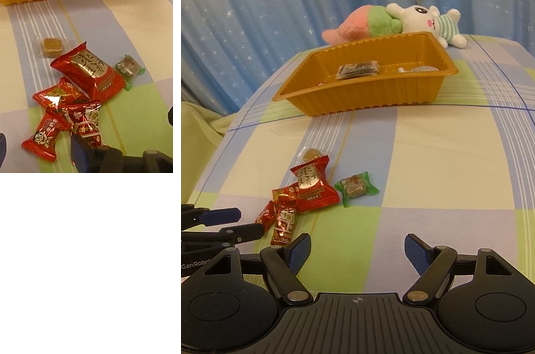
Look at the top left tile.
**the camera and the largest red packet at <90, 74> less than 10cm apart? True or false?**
false

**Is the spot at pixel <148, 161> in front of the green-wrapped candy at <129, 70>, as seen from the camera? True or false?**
true

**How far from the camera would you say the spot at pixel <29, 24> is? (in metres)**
0.270m or so.

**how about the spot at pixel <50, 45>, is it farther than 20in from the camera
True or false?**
false

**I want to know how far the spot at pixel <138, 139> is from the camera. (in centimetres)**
Its depth is about 21.2cm.

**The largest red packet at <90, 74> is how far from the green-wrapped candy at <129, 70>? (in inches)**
It's about 2.2in.

